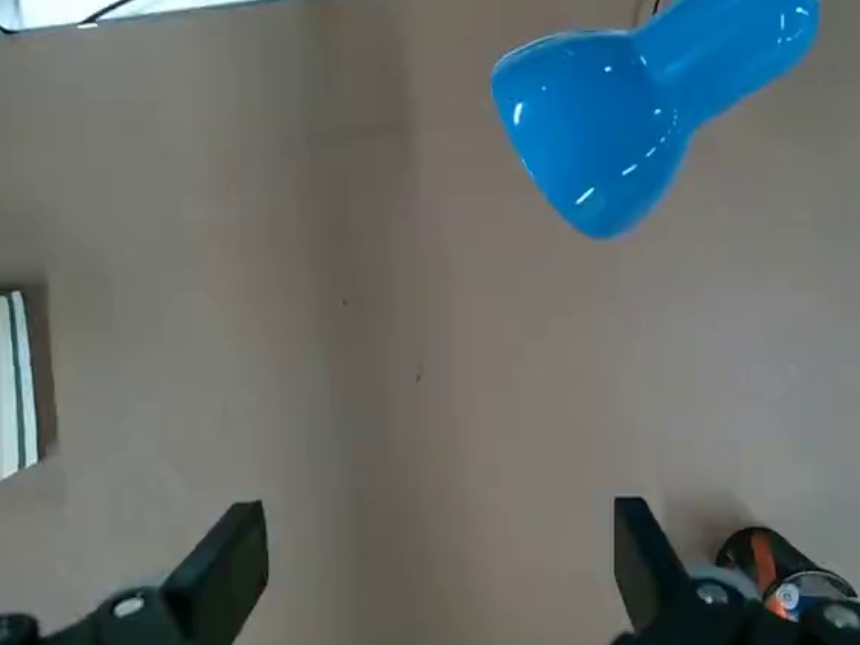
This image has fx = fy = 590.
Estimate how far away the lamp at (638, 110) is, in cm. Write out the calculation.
True size: about 12.9 cm
Opposite edges: (524, 160), (815, 35)
Apparent size = sqrt((815 - 524)^2 + (160 - 35)^2) = 317 px
Depth = focal length * true size / apparent size = 590 * 12.9 / 317 = 24.0 cm
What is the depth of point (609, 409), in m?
0.576
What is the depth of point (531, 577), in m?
0.579
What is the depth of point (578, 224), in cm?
27.8
